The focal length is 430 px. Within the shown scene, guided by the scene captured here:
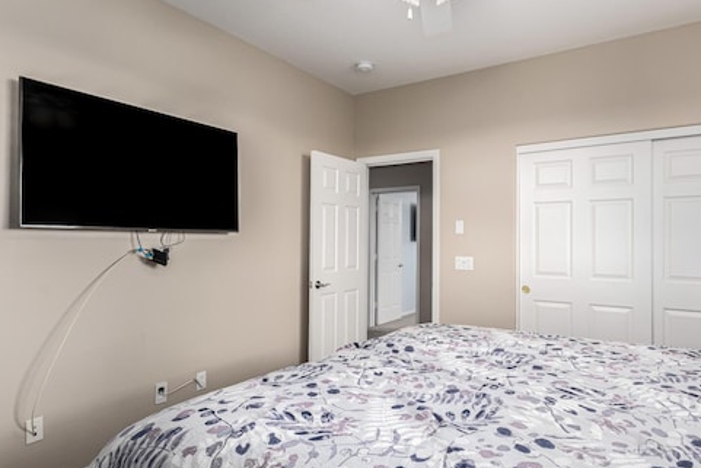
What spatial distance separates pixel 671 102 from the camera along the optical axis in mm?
2709

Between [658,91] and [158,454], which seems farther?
[658,91]

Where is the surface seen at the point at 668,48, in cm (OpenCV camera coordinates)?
(212, -123, 272)

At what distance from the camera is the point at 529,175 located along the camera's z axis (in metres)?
3.25

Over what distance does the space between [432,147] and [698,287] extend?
218cm

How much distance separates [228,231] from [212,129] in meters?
0.66

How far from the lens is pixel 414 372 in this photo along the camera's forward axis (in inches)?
62.5

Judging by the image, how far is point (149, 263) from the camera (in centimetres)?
258

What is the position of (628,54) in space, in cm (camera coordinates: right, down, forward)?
(193, -124, 285)

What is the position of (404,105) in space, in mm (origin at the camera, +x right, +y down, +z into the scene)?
(497, -1153, 3861)

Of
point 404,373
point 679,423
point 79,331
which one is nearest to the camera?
point 679,423

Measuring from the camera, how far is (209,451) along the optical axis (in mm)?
1055

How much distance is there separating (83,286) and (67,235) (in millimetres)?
269

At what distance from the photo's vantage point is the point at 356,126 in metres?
4.18

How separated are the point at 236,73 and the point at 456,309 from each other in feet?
8.12

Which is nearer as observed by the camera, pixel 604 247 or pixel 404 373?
pixel 404 373

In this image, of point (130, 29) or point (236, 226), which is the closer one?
point (130, 29)

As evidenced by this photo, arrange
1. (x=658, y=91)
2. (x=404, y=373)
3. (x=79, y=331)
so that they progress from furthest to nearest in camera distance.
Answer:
1. (x=658, y=91)
2. (x=79, y=331)
3. (x=404, y=373)

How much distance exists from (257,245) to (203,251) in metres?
0.46

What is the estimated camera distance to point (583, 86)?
9.91ft

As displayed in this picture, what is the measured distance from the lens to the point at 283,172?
345cm

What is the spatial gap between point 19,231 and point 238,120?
4.81 ft

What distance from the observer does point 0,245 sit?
2046mm
